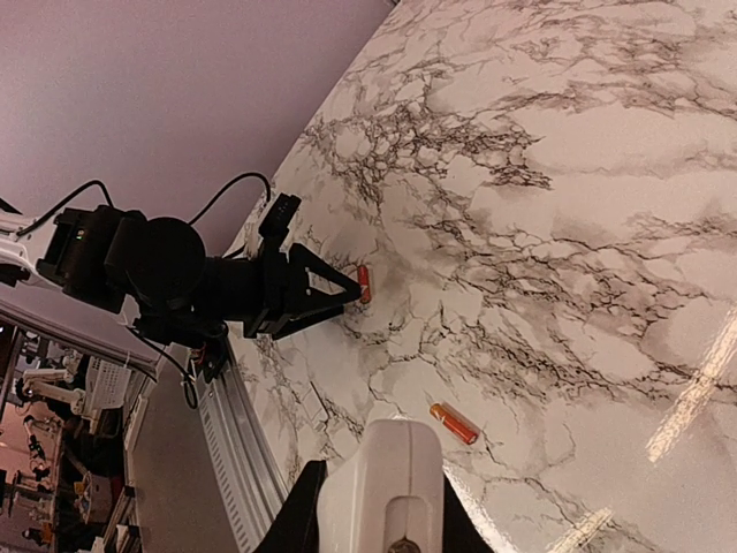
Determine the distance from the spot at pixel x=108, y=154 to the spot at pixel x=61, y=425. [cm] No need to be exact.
328 cm
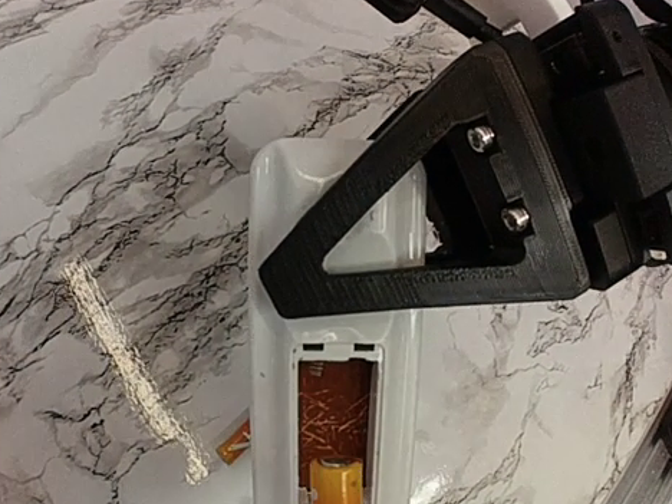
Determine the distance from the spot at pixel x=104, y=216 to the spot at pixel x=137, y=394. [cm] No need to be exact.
10 cm
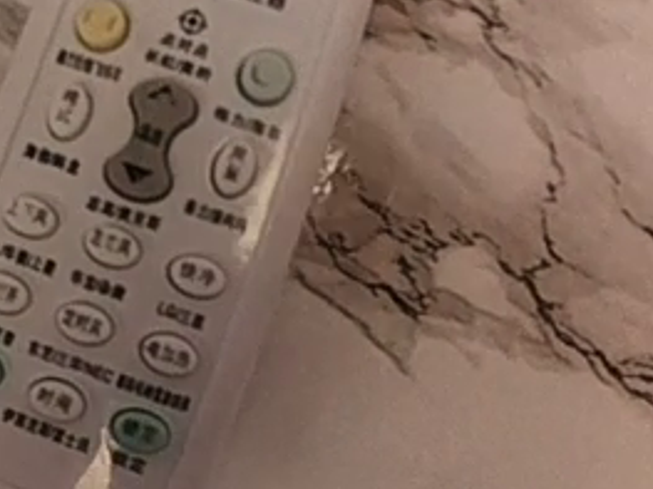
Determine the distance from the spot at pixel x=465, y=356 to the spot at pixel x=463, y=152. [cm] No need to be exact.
3 cm
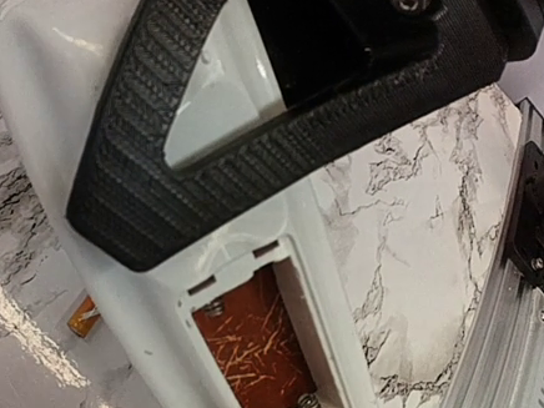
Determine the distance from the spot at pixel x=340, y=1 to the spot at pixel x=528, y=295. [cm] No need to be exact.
34 cm
